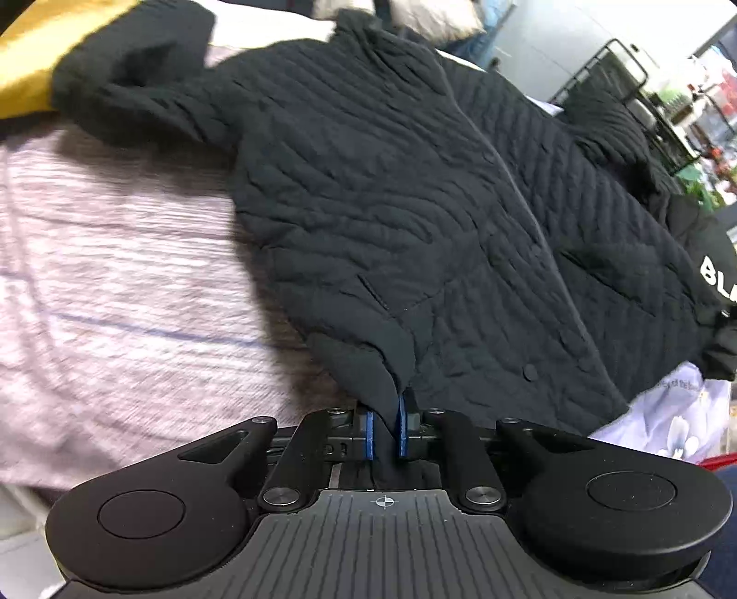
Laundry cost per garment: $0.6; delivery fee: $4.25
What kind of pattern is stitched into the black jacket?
Quilted parallel lines
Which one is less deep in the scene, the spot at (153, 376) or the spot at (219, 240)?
The spot at (153, 376).
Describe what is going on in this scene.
A black two-fingered gripper is pinching the edge of a black quilted garment that is spread out over a bed with a pale, streaky cover. Something yellow lies in the upper left corner, and a black rack and assorted clutter can be seen at the upper right.
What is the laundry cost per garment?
The laundry cost per garment is $0.6.
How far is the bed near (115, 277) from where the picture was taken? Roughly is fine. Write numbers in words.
Twenty-one centimetres.
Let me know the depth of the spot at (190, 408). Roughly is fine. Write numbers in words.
Twenty-one centimetres.
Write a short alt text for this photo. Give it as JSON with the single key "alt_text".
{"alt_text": "A robot gripper holding the edge of a black quilted jacket laid out on a bed"}
